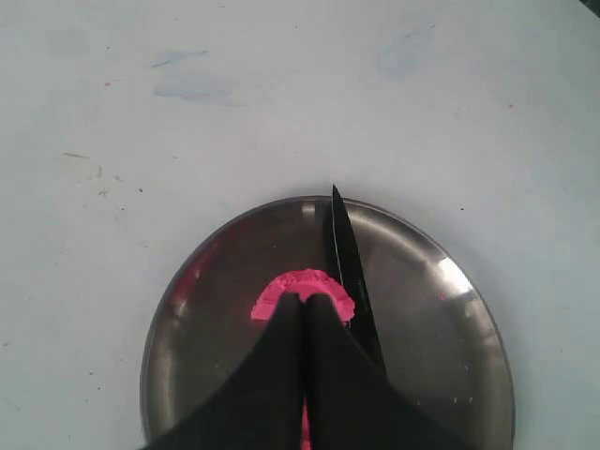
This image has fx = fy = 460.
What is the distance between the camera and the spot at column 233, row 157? approx. 39.6 cm
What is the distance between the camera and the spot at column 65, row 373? approx. 29.3 cm
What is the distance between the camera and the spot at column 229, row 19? approx. 47.3 cm
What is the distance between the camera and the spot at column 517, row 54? approx. 54.0 cm
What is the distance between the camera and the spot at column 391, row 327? approx. 35.1 cm
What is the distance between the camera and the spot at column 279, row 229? approx. 36.6 cm
